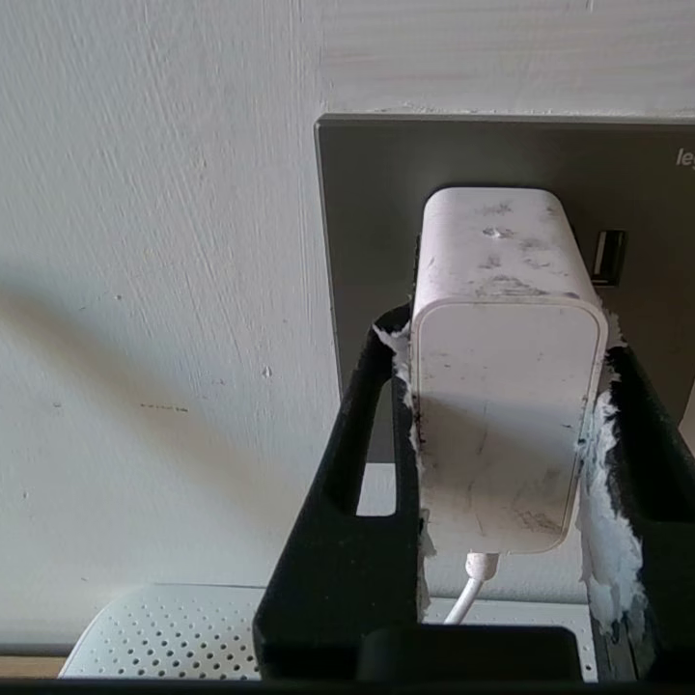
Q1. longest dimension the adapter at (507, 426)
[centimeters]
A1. close to 7.4 cm

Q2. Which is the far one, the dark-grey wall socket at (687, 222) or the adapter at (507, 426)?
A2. The dark-grey wall socket.

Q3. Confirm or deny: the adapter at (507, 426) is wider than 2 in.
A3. no

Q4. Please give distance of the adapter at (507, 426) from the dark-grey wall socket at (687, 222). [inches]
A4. Close to 2.6 in.

